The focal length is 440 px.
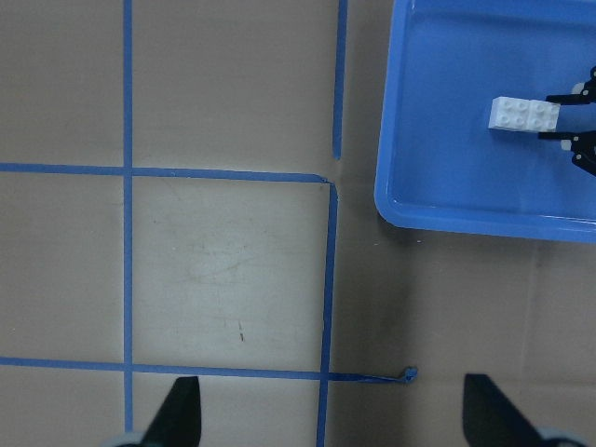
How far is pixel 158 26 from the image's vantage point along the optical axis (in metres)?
0.47

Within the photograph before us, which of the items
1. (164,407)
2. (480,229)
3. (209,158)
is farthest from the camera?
(209,158)

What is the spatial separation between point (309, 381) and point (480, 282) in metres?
0.23

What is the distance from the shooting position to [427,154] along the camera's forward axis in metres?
0.49

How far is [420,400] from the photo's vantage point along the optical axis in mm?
521

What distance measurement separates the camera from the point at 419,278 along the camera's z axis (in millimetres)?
504

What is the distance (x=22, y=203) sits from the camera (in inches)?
19.56

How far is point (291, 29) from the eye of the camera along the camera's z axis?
1.525 ft

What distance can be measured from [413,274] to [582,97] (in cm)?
24.8

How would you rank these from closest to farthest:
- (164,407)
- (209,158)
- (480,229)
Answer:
(164,407), (480,229), (209,158)

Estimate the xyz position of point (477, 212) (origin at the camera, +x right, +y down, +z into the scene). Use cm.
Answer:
(19.3, -1.1, 49.0)

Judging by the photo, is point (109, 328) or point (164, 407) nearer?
point (164, 407)

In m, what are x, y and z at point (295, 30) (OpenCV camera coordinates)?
(-0.011, -0.205, 0.465)

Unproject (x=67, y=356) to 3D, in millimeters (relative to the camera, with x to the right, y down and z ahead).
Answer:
(-285, 161, 520)

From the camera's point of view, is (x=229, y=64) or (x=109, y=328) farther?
(x=109, y=328)

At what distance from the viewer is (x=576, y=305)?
508mm

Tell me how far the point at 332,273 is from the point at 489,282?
0.596 ft

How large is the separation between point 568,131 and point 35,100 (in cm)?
56.5

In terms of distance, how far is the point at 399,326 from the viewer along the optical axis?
1.673 feet

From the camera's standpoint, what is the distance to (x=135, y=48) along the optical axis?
1.540ft

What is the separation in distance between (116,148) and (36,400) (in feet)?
1.06

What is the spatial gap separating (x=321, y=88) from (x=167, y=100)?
170 mm
